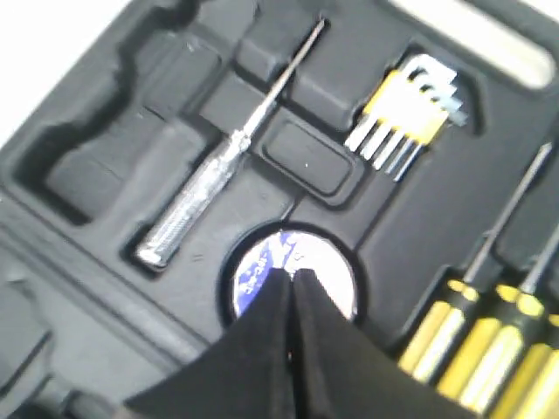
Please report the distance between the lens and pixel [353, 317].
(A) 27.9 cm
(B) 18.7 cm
B

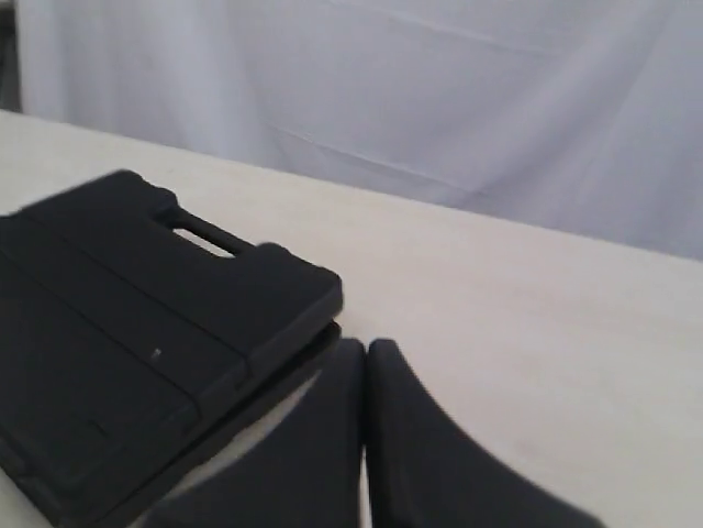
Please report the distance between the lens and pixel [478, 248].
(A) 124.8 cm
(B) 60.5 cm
B

